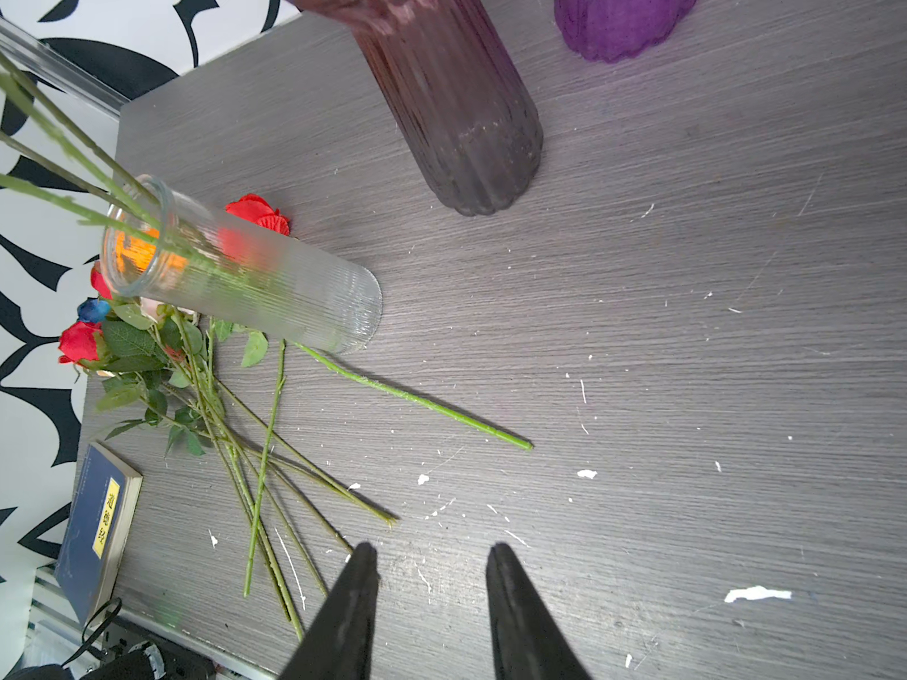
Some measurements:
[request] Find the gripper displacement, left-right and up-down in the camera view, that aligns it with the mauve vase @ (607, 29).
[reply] Go 13 cm to the right and 16 cm up.
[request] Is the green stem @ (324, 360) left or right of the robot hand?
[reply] I'm going with left.
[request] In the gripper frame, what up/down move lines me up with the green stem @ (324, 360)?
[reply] The TCP, moving up or down in the tool frame to center on the green stem @ (324, 360), needs to go 10 cm down.
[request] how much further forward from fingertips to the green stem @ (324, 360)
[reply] Estimated 28 cm.
